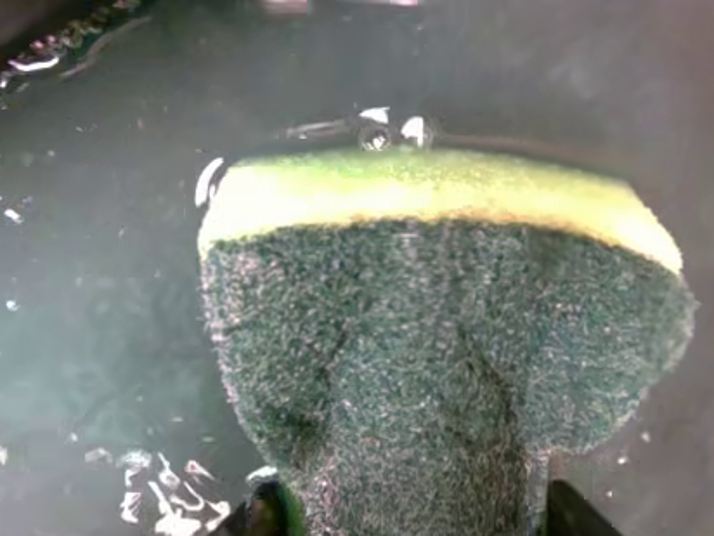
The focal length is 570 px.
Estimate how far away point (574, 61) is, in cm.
7.7
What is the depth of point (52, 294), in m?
0.08
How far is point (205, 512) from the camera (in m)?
0.10
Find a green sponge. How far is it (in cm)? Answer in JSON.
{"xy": [449, 304], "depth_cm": 6.8}
